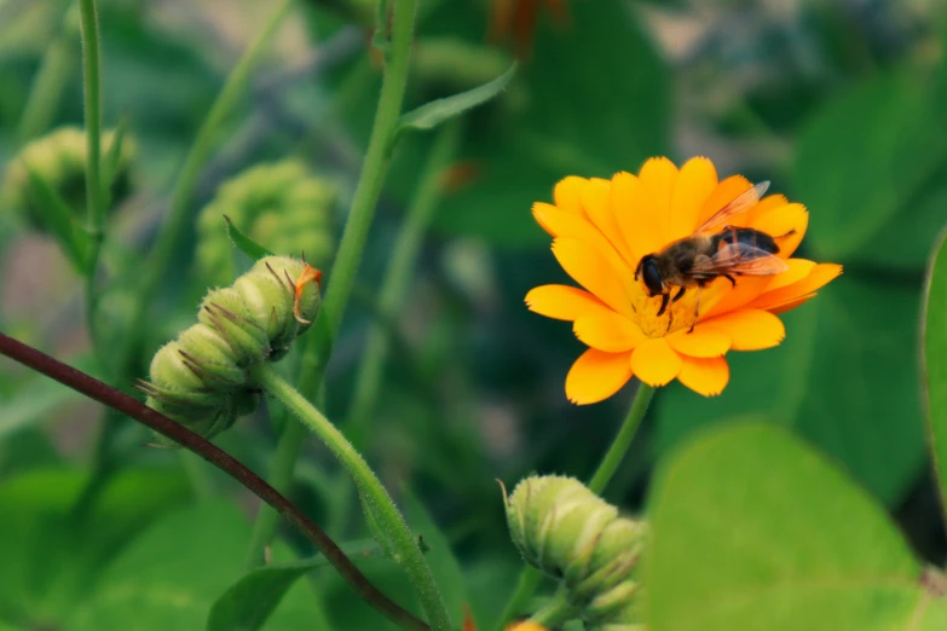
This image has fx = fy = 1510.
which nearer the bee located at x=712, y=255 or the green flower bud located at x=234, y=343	green flower bud
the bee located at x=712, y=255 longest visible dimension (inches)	0.6
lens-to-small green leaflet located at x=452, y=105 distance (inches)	5.3
